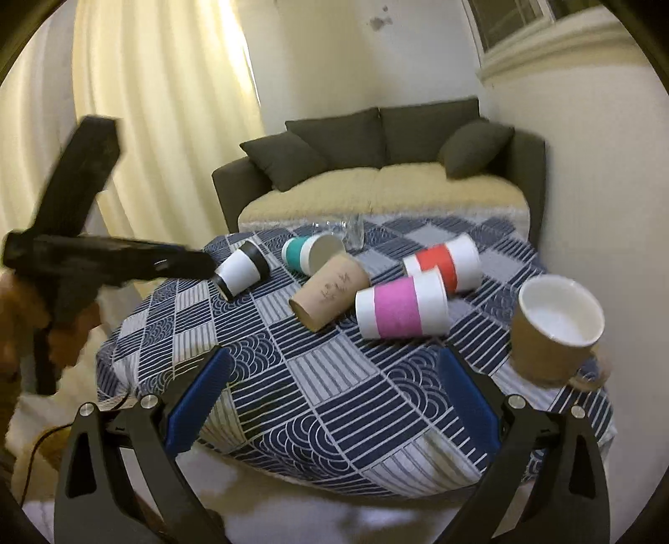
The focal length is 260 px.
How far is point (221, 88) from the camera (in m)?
1.150
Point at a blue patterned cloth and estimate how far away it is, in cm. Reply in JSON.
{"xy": [335, 410], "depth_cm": 21.3}
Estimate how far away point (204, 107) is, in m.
1.068
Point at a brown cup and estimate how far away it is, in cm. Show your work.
Location: (328, 293)
Edges: (313, 275), (346, 309)
Size in pixels = √((346 - 313)² + (309 - 275)²) = 47 px
Actual size ≈ 5.7 cm
Depth = focal length × actual size / size in pixels = 260 × 5.7 / 47 = 31.5 cm
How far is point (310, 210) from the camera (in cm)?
93.2
